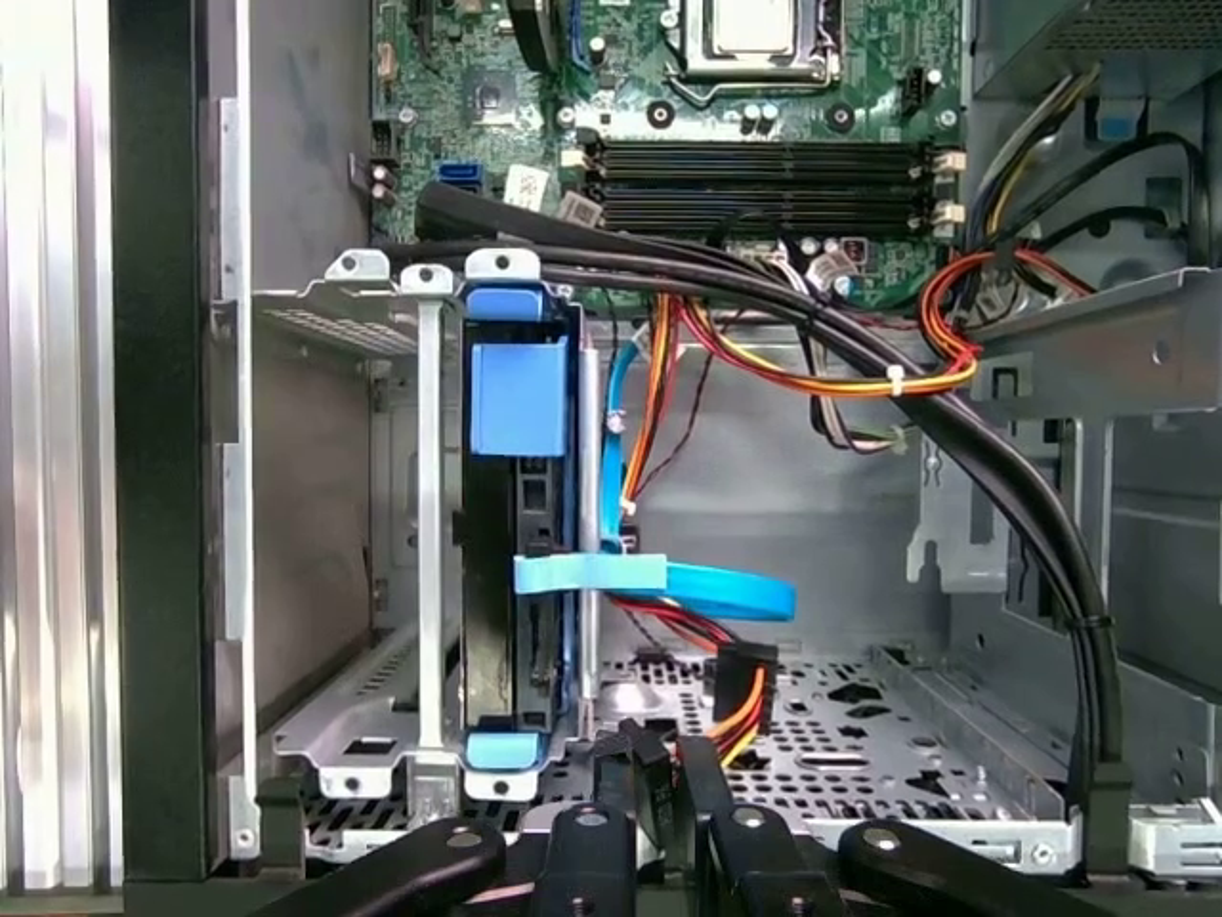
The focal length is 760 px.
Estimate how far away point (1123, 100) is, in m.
0.321
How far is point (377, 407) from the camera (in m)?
0.332
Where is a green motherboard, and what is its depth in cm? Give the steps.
Position in the image: (455, 94)
Edge pixels: (375, 120), (959, 120)
Apparent span = 959 - 375 = 584 px
Real span ~ 24.2 cm
Depth = focal length * real span / apparent span = 760 * 24.2 / 584 = 31.5 cm
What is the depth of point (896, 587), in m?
0.336
